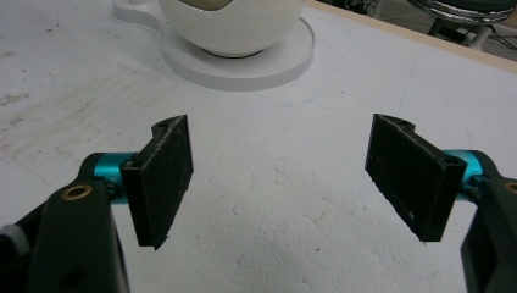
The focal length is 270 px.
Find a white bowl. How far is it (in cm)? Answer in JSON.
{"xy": [234, 27], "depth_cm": 20.7}
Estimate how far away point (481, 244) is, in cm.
6.5
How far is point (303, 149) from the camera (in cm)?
20.5
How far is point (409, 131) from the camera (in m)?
0.093
